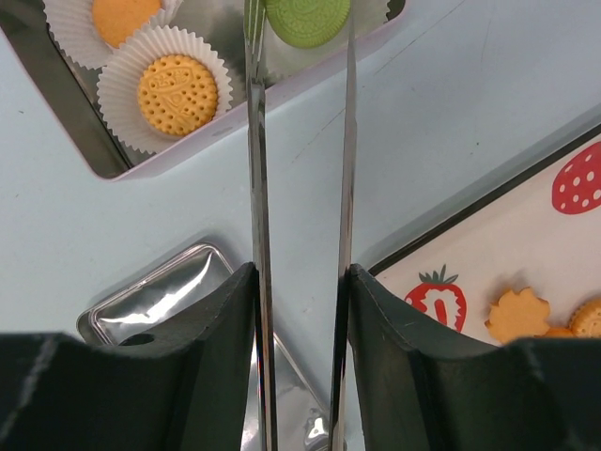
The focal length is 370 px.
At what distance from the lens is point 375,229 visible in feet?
0.824

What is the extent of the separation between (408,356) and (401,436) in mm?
24

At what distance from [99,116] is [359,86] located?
167 mm

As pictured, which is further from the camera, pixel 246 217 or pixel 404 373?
pixel 246 217

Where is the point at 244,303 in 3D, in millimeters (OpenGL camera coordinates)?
(-18, -23, -113)

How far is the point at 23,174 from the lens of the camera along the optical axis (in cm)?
24.6

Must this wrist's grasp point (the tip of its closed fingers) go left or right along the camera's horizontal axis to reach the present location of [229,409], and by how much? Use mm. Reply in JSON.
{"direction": "left", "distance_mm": 18}

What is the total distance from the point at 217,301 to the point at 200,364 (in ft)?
0.115

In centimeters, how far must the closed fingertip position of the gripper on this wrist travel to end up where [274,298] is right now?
11.8

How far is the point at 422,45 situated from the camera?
0.229 meters

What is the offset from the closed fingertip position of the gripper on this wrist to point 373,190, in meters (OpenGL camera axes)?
(0.047, 0.042, -0.097)

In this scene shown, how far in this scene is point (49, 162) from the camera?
0.244 metres

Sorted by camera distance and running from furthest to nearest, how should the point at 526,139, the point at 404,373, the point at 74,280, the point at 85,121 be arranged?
the point at 74,280
the point at 526,139
the point at 85,121
the point at 404,373

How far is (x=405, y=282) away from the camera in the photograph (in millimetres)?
255

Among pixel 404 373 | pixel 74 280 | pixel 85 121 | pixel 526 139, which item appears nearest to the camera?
pixel 404 373

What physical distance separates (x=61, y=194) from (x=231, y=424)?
22.5 centimetres

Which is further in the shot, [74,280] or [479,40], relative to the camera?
[74,280]

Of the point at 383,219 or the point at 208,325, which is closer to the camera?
the point at 208,325

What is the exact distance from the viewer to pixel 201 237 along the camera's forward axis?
0.253m

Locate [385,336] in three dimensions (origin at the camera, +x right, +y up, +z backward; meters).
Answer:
(0.017, -0.024, -0.079)

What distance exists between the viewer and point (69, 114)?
0.204 meters

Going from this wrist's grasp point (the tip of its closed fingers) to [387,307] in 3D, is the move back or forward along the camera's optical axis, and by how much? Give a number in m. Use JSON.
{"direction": "back", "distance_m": 0.054}

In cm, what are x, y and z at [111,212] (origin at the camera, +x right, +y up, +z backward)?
(-13.3, 1.0, -25.0)

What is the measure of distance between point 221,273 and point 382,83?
0.166 metres

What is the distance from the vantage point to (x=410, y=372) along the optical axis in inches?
2.39

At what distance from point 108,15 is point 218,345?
0.752 feet

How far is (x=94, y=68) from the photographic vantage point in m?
0.205
